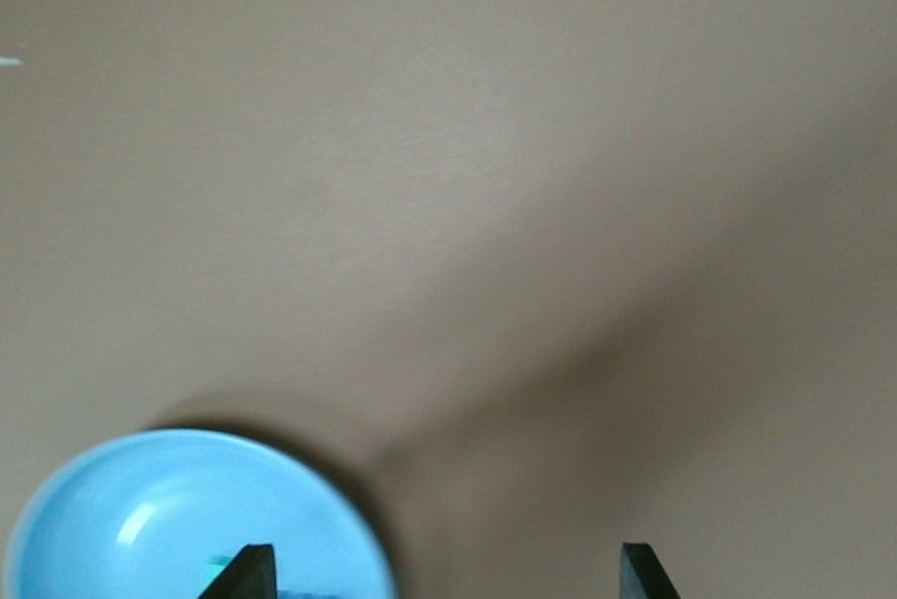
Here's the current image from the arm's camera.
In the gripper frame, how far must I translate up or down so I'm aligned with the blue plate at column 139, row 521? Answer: 51 millimeters down
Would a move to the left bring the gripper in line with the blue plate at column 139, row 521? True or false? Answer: true
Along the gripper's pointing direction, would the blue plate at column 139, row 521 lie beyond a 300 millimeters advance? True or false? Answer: false
